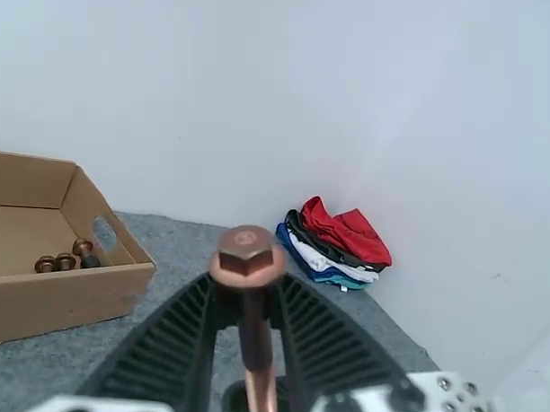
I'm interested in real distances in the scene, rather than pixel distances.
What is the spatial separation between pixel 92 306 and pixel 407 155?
25.00 inches

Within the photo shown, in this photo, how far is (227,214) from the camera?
71.2 centimetres

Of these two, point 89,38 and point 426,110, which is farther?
point 426,110

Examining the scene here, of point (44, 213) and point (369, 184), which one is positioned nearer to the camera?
point (44, 213)

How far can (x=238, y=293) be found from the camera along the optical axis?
0.366 ft

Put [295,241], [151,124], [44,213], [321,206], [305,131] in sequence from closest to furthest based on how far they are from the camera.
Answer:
1. [44,213]
2. [151,124]
3. [305,131]
4. [295,241]
5. [321,206]

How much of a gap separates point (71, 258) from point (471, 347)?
61.6 centimetres

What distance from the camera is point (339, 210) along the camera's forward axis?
2.952 feet

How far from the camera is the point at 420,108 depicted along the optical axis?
0.79 meters

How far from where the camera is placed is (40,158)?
17.57 inches

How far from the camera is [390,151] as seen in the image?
32.45 inches

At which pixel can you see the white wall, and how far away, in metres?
(256, 82), 0.595 metres

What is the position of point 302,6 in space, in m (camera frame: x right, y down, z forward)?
(0.038, -0.278, 0.571)

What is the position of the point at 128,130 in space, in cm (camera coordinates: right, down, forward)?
(-18.8, -9.7, 52.2)

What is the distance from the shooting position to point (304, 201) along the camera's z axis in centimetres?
82.0

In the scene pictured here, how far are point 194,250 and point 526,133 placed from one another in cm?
55.0

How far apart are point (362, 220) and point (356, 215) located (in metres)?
0.02

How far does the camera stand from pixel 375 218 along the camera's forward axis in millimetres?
839
